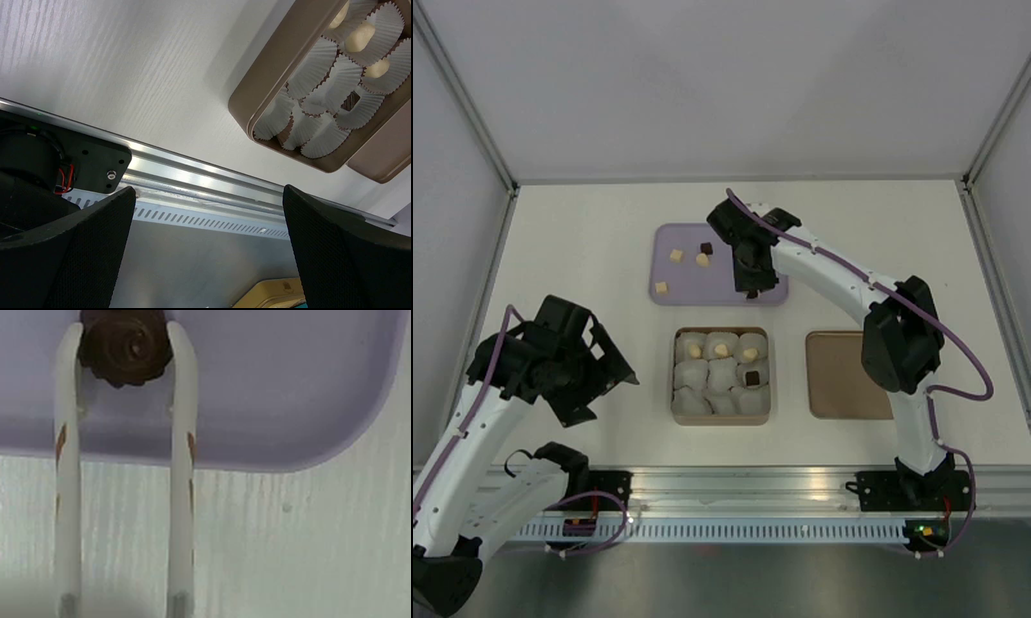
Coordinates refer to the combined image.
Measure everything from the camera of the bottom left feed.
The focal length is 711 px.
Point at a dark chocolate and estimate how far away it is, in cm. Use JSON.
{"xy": [126, 328], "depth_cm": 20.1}
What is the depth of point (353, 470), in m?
0.237
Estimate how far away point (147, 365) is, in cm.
20.5
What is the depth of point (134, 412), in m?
0.226
